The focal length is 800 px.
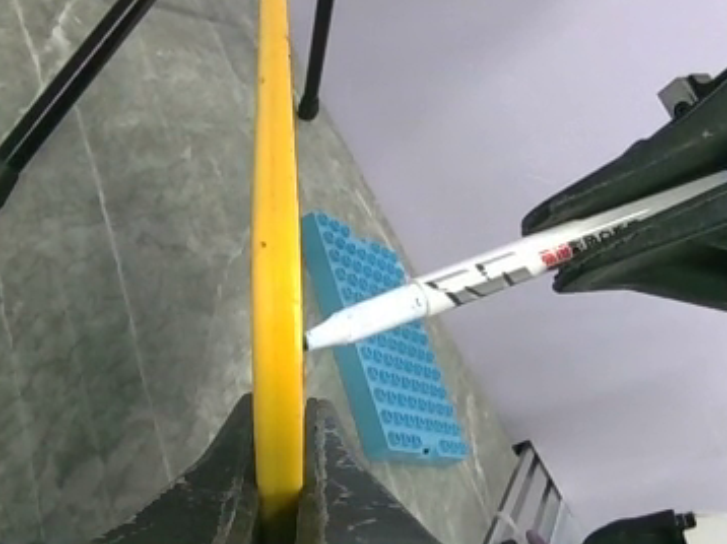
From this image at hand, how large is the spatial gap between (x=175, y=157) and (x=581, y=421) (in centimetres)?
50.6

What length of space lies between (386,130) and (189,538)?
75.8 centimetres

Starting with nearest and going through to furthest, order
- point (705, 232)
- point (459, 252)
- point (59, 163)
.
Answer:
1. point (705, 232)
2. point (59, 163)
3. point (459, 252)

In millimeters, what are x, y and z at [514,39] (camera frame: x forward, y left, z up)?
(766, -141, 218)

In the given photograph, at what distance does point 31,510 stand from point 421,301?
0.192 metres

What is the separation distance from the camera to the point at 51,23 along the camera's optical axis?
45.8 cm

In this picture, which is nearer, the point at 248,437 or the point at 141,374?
the point at 248,437

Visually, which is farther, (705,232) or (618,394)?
(618,394)

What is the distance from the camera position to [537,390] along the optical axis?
0.814 m

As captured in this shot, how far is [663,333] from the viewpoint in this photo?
0.767m

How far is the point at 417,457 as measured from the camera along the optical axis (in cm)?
56.3

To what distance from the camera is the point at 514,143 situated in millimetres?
780

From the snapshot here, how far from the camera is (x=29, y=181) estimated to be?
376mm

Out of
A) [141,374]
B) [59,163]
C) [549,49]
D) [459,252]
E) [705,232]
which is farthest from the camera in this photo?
[459,252]

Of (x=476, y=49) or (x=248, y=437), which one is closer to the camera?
(x=248, y=437)

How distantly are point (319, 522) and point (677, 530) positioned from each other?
1.563 ft

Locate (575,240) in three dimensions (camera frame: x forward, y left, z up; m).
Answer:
(0.197, -0.052, 0.008)

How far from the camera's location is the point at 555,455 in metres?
0.820

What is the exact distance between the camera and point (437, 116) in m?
0.799

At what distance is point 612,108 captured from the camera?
749 millimetres

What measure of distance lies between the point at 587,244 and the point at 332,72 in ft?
2.179

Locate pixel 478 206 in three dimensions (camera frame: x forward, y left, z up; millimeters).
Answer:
(801, -113, 65)

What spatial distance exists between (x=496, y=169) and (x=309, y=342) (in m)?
0.639
